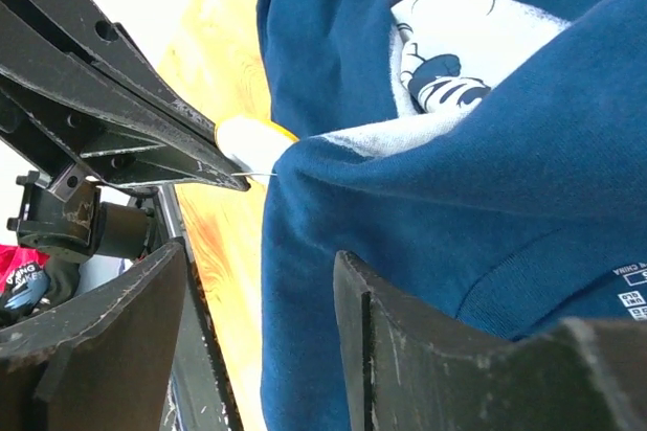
The lateral correction needed for the garment at pixel (x=537, y=193) is to the right.
The range from the camera to the garment at pixel (x=537, y=193) is 122 mm.
